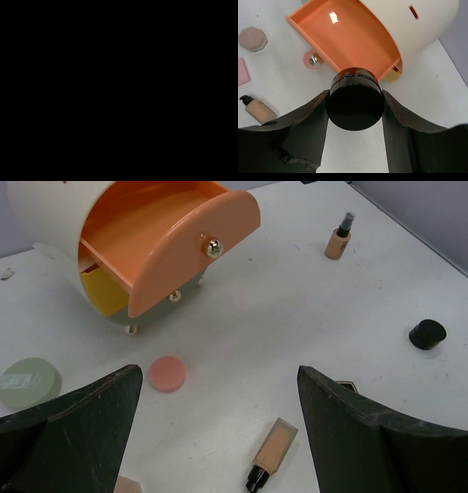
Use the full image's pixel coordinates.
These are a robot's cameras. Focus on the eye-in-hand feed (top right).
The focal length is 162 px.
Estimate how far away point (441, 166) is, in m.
0.047
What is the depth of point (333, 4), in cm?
31.1
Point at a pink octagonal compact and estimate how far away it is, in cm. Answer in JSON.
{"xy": [253, 39], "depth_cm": 44.5}
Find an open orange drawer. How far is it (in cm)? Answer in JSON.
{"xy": [342, 37], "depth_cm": 29.7}
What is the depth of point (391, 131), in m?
0.105
